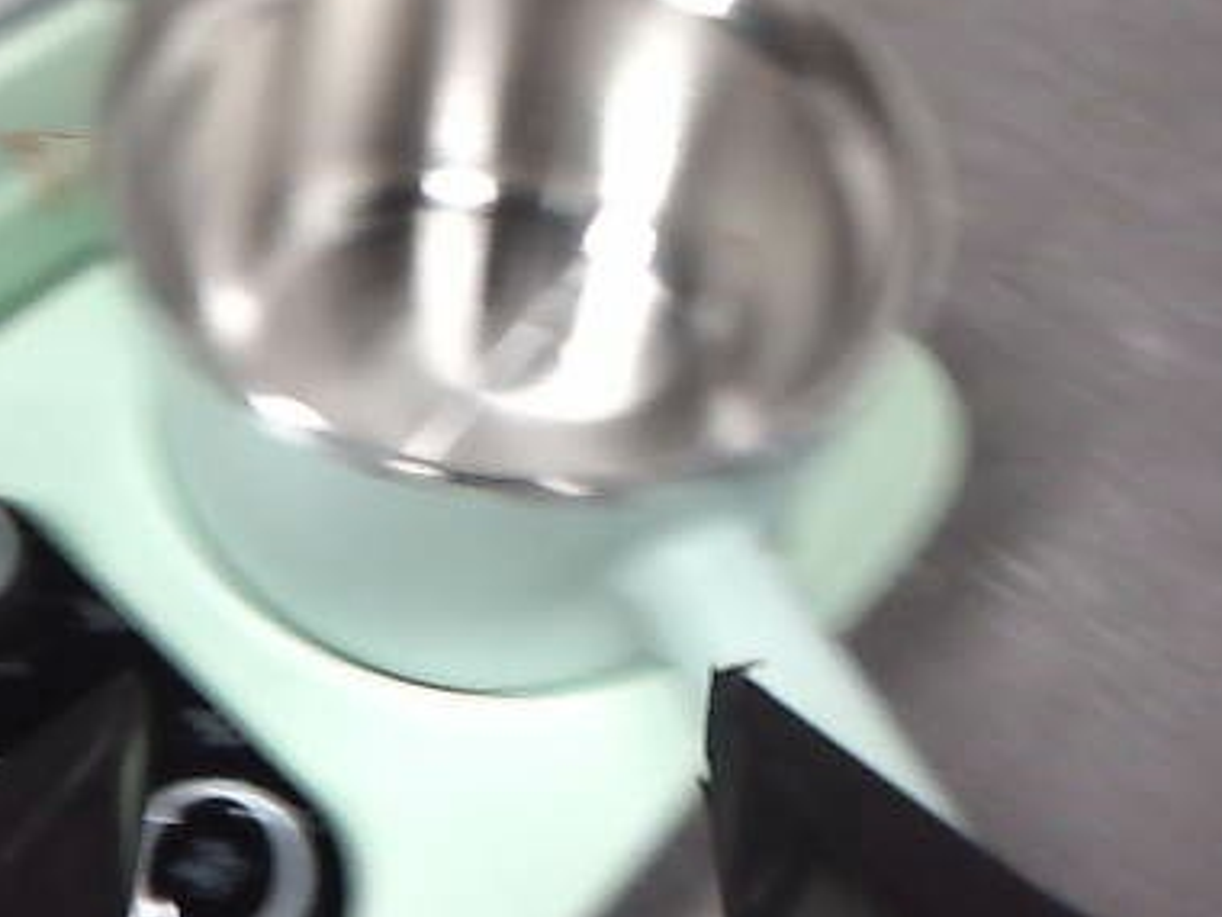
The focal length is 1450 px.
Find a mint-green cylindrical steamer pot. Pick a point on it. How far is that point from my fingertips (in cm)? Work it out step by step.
Where the fingertips would meet: pixel (436, 723), depth ≈ 12.3 cm
Mint-green cylindrical steamer pot: pixel (532, 210), depth ≈ 33.5 cm
Forward = object depth - fingertip depth = 33.5 - 12.3 = 21.2 cm
Right of the fingertips ≈ 2.4 cm
Down from the fingertips ≈ -6.8 cm
Total distance = √(forward² + right² + down²) = √(21.2² + 2.4² + (-6.8)²) = 22.4 cm
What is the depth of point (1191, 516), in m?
0.403
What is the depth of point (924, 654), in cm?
37.4
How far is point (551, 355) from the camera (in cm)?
33.0
